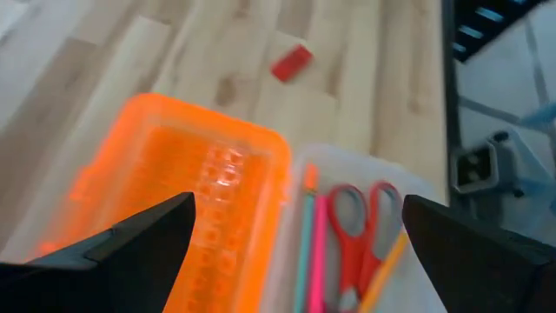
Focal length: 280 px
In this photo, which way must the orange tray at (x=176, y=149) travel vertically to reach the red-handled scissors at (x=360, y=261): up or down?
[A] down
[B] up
[A]

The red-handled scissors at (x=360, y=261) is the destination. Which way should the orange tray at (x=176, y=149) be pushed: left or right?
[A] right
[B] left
[A]

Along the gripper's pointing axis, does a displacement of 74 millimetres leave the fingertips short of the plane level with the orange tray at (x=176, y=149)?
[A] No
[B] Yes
[B]

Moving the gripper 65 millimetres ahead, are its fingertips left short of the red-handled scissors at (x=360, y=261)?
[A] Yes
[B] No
[A]

